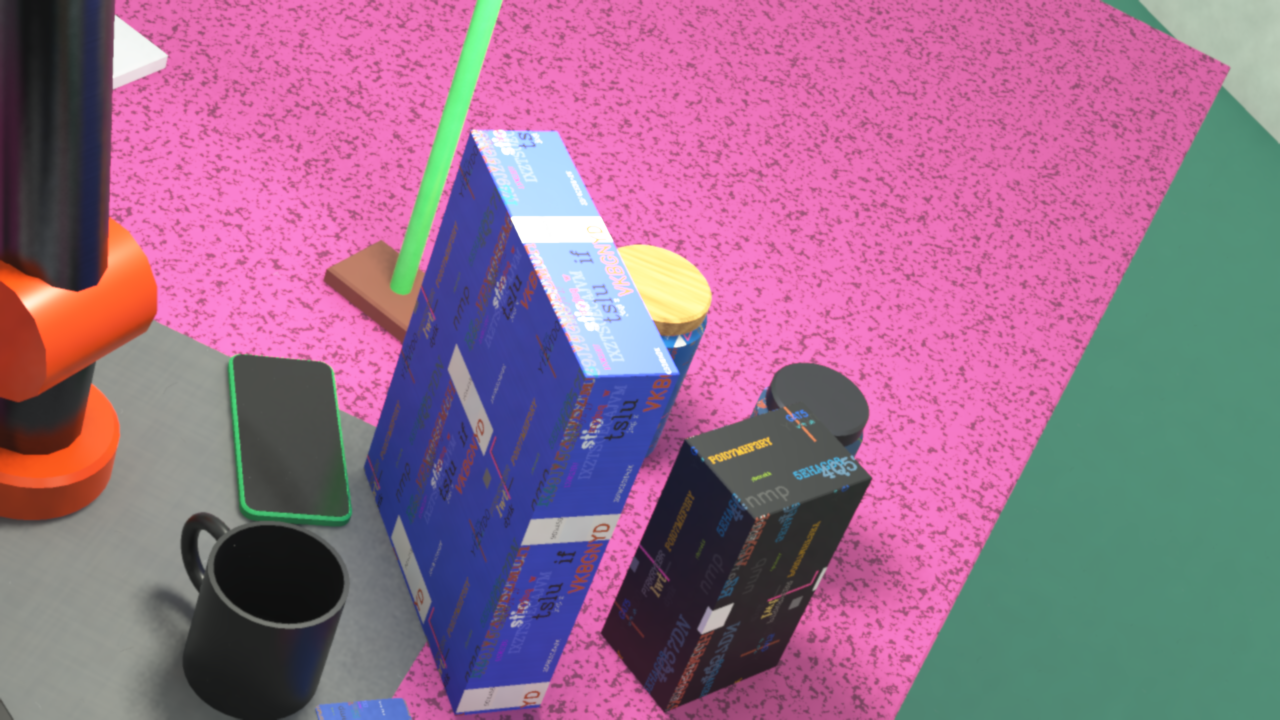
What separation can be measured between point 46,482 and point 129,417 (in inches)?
4.45

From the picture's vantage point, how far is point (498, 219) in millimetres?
1299

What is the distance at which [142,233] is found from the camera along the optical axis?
160.4 centimetres

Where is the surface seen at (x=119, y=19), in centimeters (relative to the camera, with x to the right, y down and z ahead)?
(-38.0, -24.8, 174.7)

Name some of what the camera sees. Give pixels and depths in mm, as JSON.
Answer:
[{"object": "phone", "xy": [288, 441], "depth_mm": 1488}]

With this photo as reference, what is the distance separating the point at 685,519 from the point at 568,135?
0.542 m

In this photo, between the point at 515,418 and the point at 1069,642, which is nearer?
the point at 515,418

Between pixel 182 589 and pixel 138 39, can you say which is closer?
pixel 182 589

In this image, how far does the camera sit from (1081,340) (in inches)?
72.32

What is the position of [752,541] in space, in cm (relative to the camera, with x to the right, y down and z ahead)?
(6.3, 10.1, 133.6)

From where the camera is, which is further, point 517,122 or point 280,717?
point 517,122

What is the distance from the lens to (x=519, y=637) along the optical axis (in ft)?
4.405

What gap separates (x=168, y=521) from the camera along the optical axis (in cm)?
142.0

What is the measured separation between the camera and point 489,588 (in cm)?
132.4

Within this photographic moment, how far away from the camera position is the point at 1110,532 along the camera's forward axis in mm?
2897

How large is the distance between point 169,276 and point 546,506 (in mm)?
428

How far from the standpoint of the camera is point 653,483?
1.572 meters

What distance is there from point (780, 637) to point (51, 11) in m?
0.571
